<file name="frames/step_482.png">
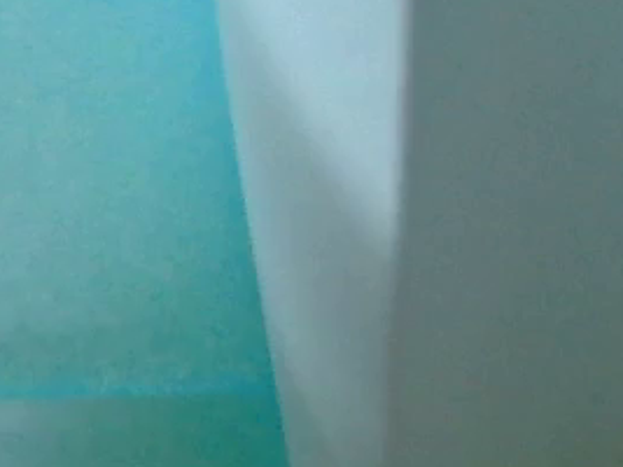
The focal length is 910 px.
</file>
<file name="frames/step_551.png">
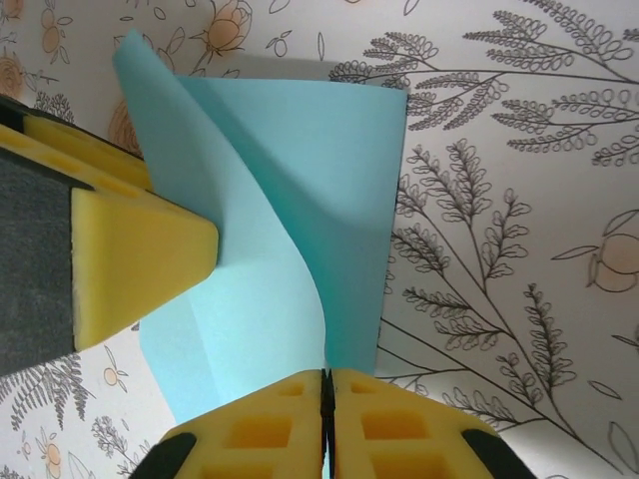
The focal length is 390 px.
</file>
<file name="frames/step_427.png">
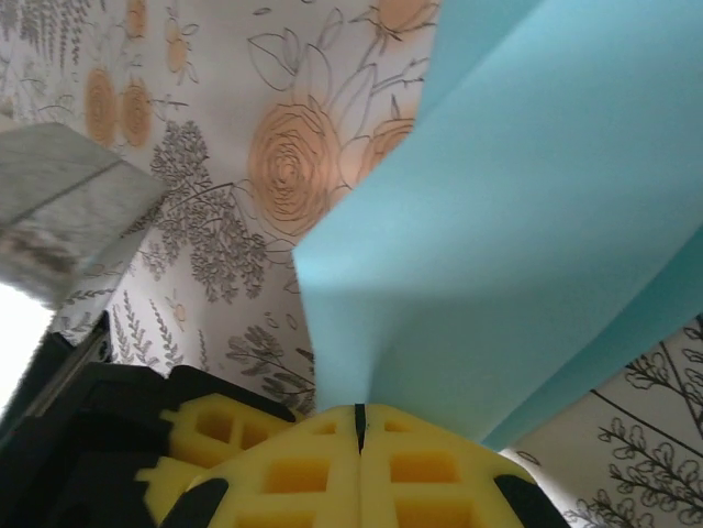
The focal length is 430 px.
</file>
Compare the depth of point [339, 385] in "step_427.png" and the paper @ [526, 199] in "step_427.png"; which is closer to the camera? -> the paper @ [526, 199] in "step_427.png"
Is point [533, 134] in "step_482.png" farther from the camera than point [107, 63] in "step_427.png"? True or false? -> false
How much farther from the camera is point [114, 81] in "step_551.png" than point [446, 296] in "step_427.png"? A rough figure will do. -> 9 centimeters
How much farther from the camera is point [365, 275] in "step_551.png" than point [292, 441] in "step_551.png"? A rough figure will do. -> 5 centimeters
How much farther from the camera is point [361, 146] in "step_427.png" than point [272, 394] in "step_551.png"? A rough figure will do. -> 3 centimeters
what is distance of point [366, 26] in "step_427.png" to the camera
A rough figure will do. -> 10 centimeters
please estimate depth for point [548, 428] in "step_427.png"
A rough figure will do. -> 9 centimeters
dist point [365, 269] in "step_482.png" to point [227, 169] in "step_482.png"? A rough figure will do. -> 2 centimeters
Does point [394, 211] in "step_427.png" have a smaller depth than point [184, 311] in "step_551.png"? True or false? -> true
